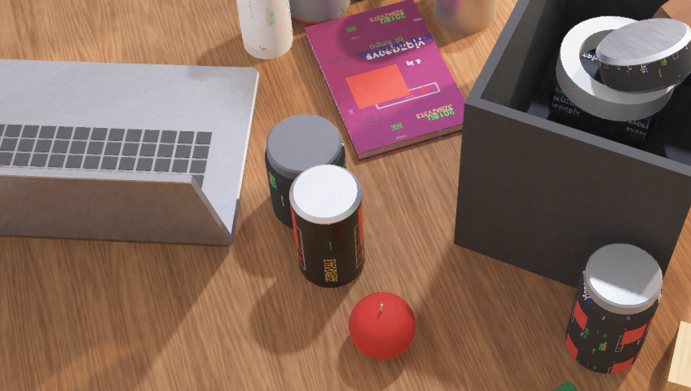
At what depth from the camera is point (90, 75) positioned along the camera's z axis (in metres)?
1.247

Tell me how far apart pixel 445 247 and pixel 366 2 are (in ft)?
1.156

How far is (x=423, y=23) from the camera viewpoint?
4.171 ft

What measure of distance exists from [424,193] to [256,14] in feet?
0.885

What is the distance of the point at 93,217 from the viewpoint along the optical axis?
1044mm

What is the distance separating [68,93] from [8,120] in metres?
0.071

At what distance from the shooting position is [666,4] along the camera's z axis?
3.386ft

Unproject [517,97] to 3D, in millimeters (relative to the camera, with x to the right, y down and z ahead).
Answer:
(171, -98, 1111)

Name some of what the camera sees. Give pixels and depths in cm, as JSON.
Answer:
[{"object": "laptop", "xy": [124, 138], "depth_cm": 119.4}, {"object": "book", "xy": [387, 79], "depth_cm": 122.5}]

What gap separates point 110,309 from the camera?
3.565 ft

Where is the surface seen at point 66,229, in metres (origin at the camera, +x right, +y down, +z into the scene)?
(-0.274, 0.033, 1.095)

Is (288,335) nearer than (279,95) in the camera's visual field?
Yes

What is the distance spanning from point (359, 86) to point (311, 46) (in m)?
0.090

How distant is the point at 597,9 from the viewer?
1.187 m

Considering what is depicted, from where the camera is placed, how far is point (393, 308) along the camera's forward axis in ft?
3.317

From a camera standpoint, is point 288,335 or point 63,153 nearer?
point 288,335

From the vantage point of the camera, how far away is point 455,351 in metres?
1.046
